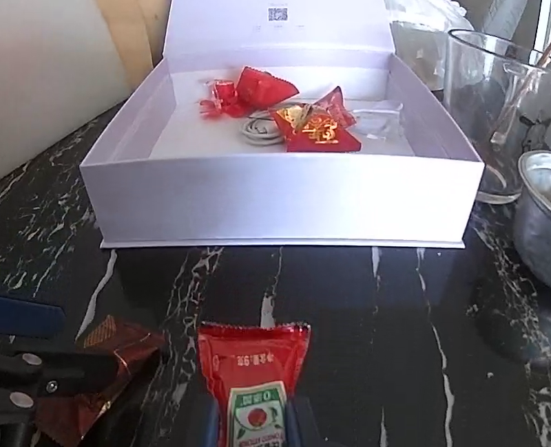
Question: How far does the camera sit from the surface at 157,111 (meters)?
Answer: Looks like 0.354 m.

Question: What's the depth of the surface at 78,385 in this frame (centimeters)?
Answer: I'd estimate 13.3 cm.

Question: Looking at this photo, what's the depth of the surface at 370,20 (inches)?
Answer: I'd say 15.4 in.

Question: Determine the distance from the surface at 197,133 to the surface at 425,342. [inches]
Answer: approx 10.2 in

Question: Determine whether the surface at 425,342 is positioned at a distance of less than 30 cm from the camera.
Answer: yes

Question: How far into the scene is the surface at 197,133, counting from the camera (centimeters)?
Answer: Its depth is about 36.1 cm.

